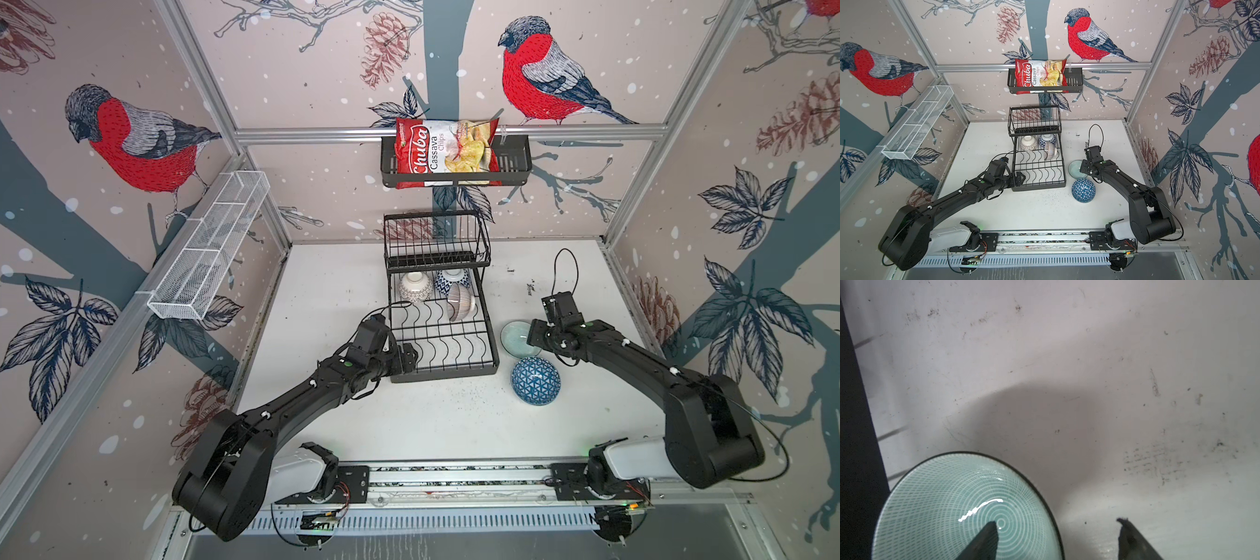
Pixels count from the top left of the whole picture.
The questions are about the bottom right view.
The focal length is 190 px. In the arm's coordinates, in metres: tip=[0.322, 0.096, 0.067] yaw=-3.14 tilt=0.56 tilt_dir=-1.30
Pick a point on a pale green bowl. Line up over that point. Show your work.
Pale green bowl: at (944, 520)
Spot straight below the gripper: (1068, 496)
Offset right in the image ≈ -0.085 m
Offset up in the image ≈ -0.010 m
Image right, in the arm's axes = (cos(yaw), sin(yaw)) = (cos(-3.14), sin(-3.14)) = (-1.000, -0.002)
Image up, in the arm's axes = (-sin(yaw), cos(yaw)) = (0.002, -1.000)
Move = offset right × image right + offset up × image up = -0.085 × (-1.000, -0.002) + (-0.010) × (0.002, -1.000) = (0.085, 0.010) m
New position = tip + move = (0.322, 0.096) + (0.085, 0.010) = (0.407, 0.106) m
Length of the move = √(0.085² + 0.010²) = 0.086 m
Already lined up (within 0.02 m)? 0.086 ≥ 0.02, so no
